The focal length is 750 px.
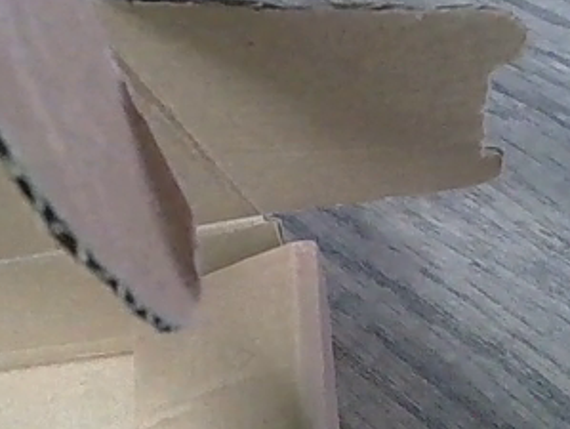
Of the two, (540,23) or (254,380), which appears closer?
(254,380)

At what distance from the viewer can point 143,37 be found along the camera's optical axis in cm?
10.0

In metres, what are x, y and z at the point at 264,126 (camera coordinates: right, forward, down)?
(-0.003, 0.115, -0.013)

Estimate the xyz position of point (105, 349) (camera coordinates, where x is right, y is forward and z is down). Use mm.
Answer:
(-49, 201, 37)

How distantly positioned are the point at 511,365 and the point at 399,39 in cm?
10.9

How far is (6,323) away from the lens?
0.599 feet

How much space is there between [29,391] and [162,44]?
0.14 meters

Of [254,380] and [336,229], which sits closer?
[254,380]

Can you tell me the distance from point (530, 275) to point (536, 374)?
0.085 ft

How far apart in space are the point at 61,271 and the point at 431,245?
9.7cm

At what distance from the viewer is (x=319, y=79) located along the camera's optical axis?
106 mm

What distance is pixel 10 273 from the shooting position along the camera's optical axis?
15.9cm

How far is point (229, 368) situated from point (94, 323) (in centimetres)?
5.3

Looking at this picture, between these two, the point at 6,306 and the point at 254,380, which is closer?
the point at 254,380

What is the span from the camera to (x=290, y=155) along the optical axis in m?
0.12

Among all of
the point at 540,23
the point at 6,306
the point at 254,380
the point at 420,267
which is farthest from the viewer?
the point at 540,23

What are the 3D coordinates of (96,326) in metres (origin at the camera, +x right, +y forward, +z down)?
(-0.048, 0.187, 0.028)

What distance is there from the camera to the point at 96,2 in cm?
9.6

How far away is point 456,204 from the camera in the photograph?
0.672ft

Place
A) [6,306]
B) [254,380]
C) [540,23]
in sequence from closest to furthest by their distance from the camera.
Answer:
[254,380]
[6,306]
[540,23]

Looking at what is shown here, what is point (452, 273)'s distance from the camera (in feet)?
0.64

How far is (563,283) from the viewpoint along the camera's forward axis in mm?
188
